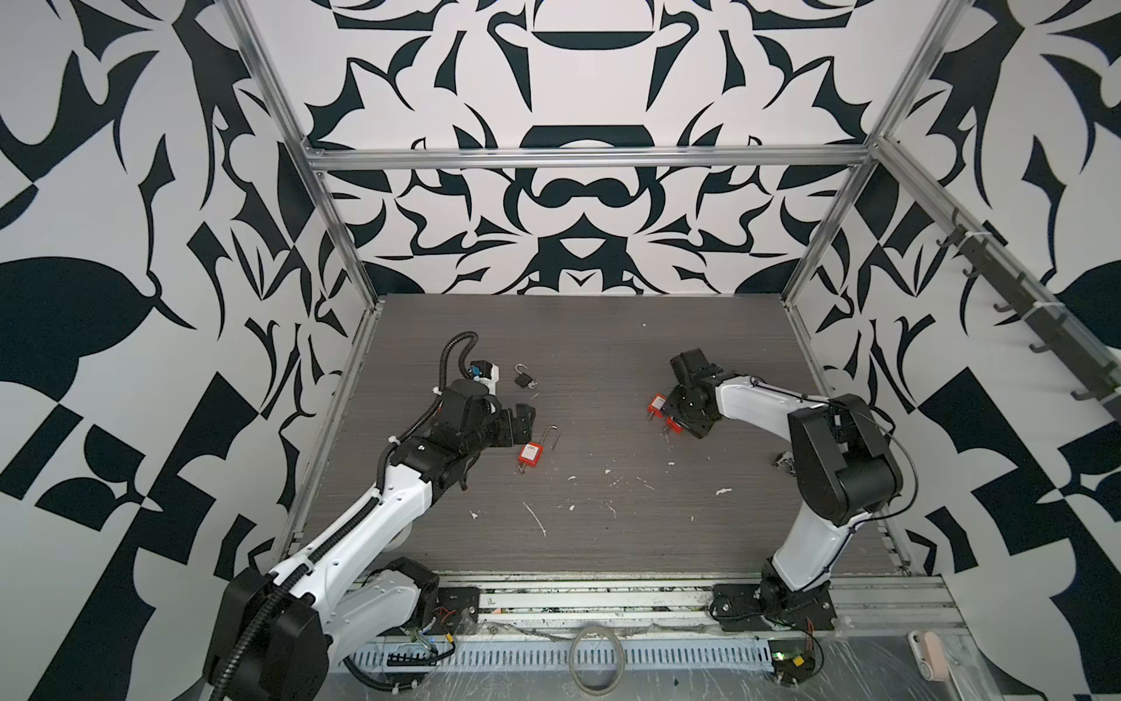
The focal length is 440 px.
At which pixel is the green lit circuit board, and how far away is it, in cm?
(791, 659), 71.8 cm
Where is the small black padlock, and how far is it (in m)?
(523, 379), 1.066 m
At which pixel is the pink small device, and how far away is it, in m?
(927, 648), 0.689 m
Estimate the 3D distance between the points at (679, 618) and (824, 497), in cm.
39.4
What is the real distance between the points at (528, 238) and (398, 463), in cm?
73.5
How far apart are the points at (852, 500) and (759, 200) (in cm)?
79.8
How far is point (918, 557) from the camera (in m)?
0.84
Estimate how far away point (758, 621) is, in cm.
73.8
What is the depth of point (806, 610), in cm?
69.7
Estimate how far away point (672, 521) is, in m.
0.86
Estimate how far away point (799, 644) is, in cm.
72.8
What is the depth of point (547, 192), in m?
1.05
